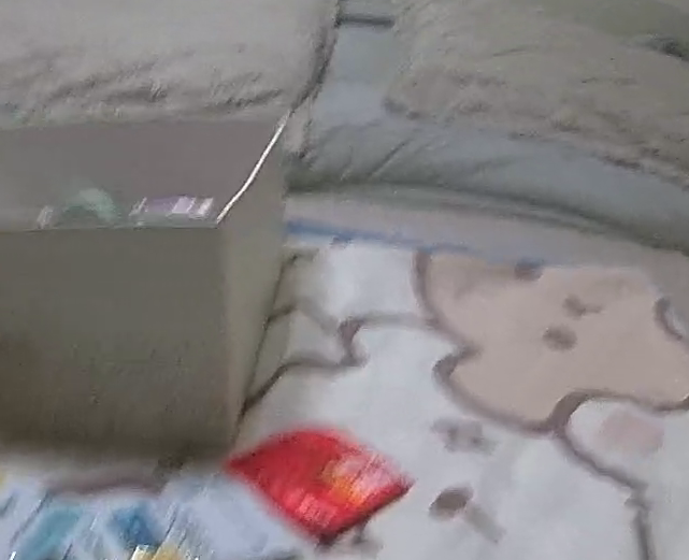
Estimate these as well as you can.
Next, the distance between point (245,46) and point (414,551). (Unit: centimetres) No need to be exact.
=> They're about 79 centimetres apart.
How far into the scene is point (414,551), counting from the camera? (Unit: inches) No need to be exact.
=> 10 inches from the camera.
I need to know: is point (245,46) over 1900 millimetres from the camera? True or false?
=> False
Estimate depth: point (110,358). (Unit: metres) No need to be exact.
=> Point (110,358) sits about 0.28 metres away.
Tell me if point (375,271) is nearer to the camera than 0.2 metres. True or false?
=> False
